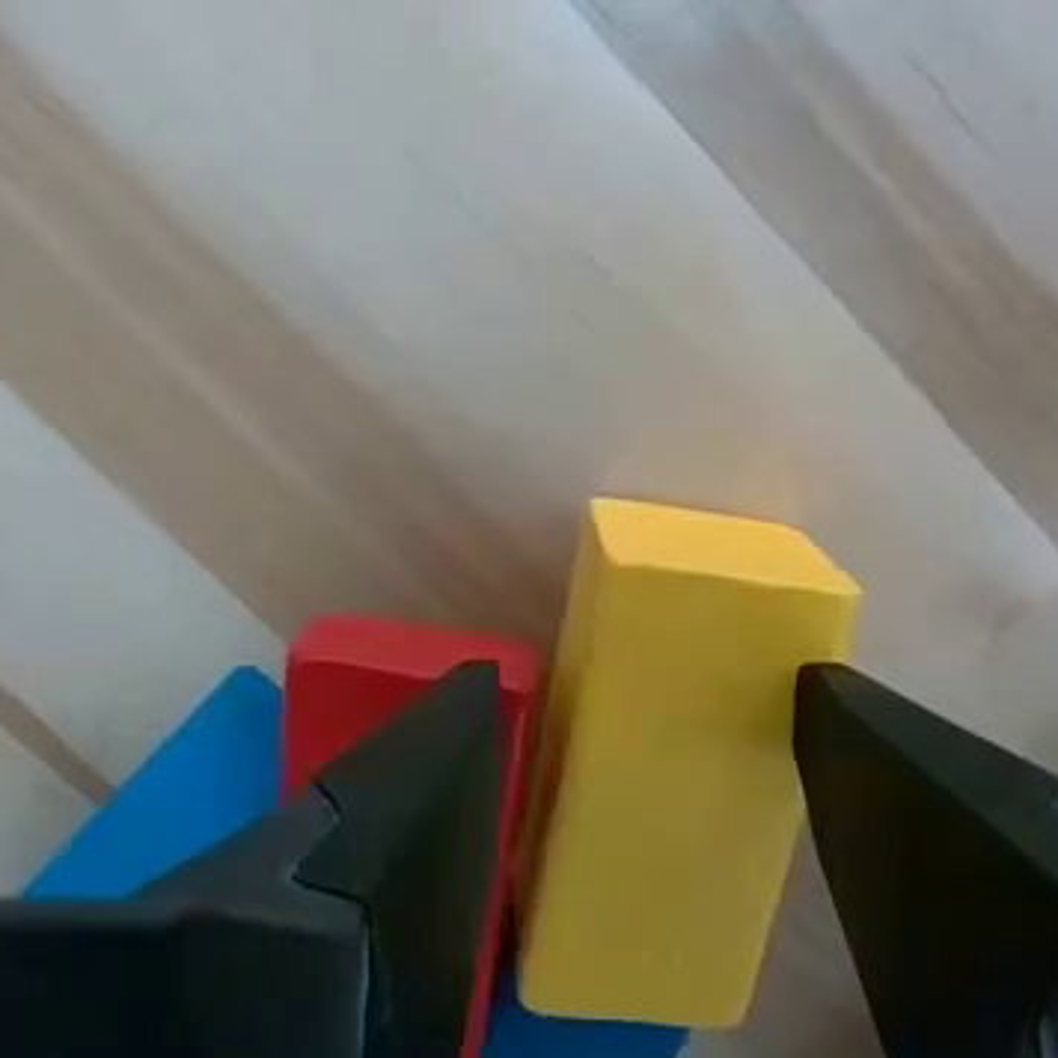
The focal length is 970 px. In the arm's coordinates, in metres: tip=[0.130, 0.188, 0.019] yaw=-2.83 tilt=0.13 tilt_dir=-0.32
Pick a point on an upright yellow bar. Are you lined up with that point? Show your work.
Upright yellow bar: at (673, 741)
Going straight down, the gripper lands at: (655, 705)
Offset right in the image ≈ 0.001 m
Offset up in the image ≈ -0.003 m
Image right, in the arm's axes = (cos(yaw), sin(yaw)) = (cos(-2.83), sin(-2.83)) = (-0.952, -0.307)
Image up, in the arm's axes = (-sin(yaw), cos(yaw)) = (0.307, -0.952)
Move = offset right · image right + offset up · image up = 0.001 · (-0.952, -0.307) + (-0.003) · (0.307, -0.952) = (-0.002, 0.003) m
Target = tip + move = (0.130, 0.188) + (-0.002, 0.003) = (0.128, 0.191) m
Distance to move = √((-0.002)² + 0.003²) = 0.004 m
Lined up (within 0.02 m)? 0.004 < 0.02, so yes
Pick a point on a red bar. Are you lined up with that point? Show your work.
Red bar: at (375, 685)
Going straight down, the gripper lands at: (655, 705)
Offset right in the image ≈ -0.032 m
Offset up in the image ≈ 0.003 m
Image right, in the arm's axes = (cos(yaw), sin(yaw)) = (cos(-2.83), sin(-2.83)) = (-0.952, -0.307)
Image up, in the arm's axes = (-sin(yaw), cos(yaw)) = (0.307, -0.952)
Move = offset right · image right + offset up · image up = -0.032 · (-0.952, -0.307) + 0.003 · (0.307, -0.952) = (0.031, 0.007) m
Target = tip + move = (0.130, 0.188) + (0.031, 0.007) = (0.161, 0.195) m
Distance to move = √(0.031² + 0.007²) = 0.032 m
Lined up (within 0.02 m)? 0.032 ≥ 0.02, so no
